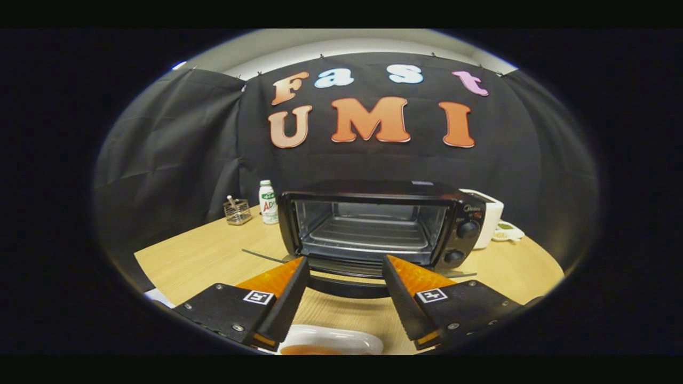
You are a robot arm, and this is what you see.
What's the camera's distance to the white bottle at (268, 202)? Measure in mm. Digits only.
638

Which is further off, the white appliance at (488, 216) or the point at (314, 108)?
point at (314, 108)

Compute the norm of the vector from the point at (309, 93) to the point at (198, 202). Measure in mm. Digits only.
1086

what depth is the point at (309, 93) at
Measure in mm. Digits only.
801

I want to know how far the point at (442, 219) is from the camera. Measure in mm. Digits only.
254

